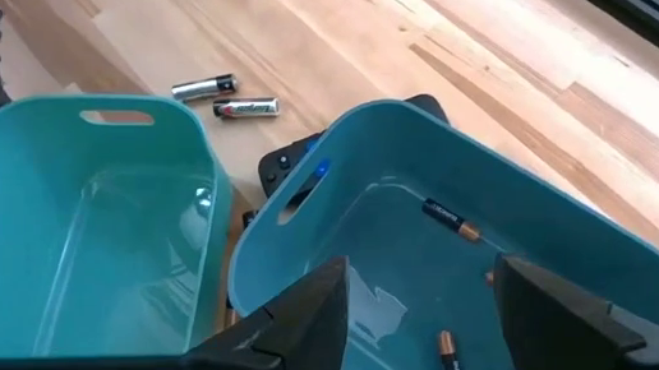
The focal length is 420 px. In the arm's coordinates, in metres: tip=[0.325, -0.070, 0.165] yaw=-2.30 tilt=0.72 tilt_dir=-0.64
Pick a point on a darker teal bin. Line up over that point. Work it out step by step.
Darker teal bin: at (356, 161)
Where the gripper would land: (426, 320)
Offset right in the image ~ -0.042 m
Offset up in the image ~ 0.097 m
Image right, in the arm's axes = (cos(yaw), sin(yaw)) = (cos(-2.30), sin(-2.30)) = (-0.666, -0.746)
Image up, in the arm's axes = (-sin(yaw), cos(yaw)) = (0.746, -0.666)
Move = offset right * image right + offset up * image up = -0.042 * (-0.666, -0.746) + 0.097 * (0.746, -0.666) = (0.100, -0.033) m
Goal = tip + move = (0.325, -0.070) + (0.100, -0.033) = (0.425, -0.103) m
Distance to move = sqrt(0.100**2 + (-0.033)**2) = 0.105 m
Lined up before moving (within 0.02 m)? 0.105 >= 0.02, so no
